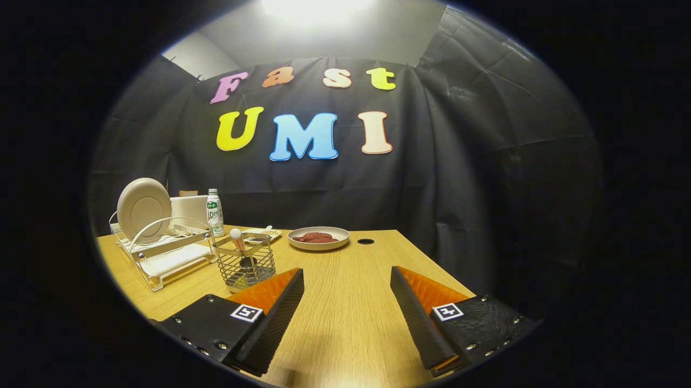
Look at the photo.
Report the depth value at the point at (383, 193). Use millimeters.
roughly 887 mm
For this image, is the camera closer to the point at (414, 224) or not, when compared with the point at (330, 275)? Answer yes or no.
no
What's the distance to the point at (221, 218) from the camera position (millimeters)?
roughly 546 mm
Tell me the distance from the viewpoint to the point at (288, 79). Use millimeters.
roughly 826 mm
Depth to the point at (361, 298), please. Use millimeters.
roughly 231 mm
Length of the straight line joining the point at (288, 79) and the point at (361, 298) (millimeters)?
roughly 1297 mm
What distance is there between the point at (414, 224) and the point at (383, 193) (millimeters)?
roughly 254 mm
